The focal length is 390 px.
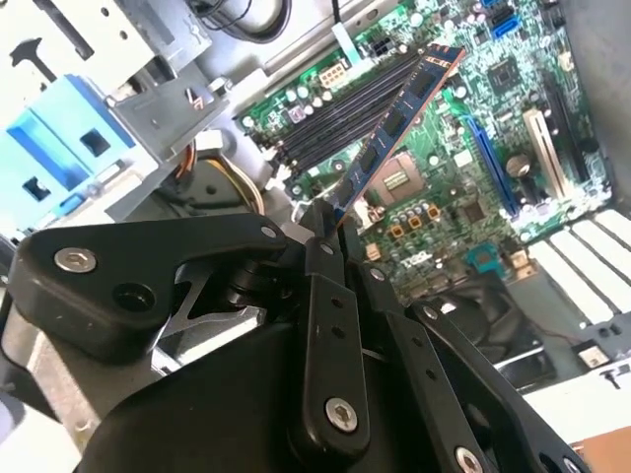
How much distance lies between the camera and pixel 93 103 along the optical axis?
171mm

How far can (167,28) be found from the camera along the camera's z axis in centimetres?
25.2

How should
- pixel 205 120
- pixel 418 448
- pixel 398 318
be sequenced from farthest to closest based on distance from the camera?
pixel 205 120
pixel 398 318
pixel 418 448

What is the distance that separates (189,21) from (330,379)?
25.9 centimetres

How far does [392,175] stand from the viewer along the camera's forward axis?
344 mm

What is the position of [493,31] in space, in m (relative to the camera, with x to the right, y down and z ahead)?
(0.130, -0.149, 0.281)

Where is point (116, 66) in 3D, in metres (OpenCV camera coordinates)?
(-0.087, -0.074, 0.169)

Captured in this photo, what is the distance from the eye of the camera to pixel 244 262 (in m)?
0.101

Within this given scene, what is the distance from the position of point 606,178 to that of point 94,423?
41.4cm

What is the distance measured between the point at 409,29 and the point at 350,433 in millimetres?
299

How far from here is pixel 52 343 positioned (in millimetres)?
64

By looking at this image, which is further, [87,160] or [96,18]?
[87,160]

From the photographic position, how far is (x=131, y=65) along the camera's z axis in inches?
6.65

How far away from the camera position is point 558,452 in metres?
0.079

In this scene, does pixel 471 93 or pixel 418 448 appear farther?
pixel 471 93

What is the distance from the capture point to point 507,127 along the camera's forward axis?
321 mm

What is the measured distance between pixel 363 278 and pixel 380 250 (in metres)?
0.271
